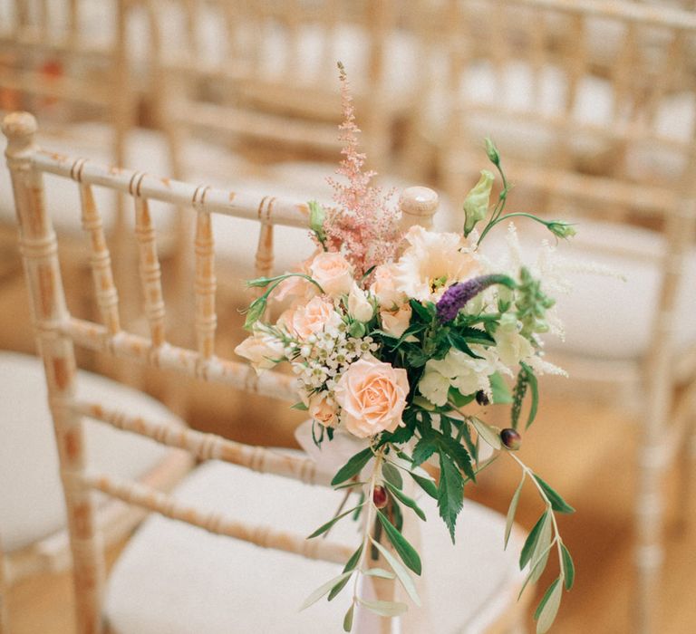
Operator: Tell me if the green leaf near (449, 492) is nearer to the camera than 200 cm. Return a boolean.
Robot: true
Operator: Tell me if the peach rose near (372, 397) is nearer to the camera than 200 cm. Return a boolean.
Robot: true
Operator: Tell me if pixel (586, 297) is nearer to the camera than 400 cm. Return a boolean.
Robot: true
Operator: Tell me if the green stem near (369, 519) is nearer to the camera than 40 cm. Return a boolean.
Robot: false
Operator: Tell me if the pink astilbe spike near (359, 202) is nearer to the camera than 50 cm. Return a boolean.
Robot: false
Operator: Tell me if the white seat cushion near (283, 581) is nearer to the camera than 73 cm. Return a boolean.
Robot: false
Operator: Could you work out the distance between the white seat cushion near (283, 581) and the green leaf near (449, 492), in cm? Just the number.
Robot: 42.2
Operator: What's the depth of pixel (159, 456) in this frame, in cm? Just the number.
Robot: 156.7
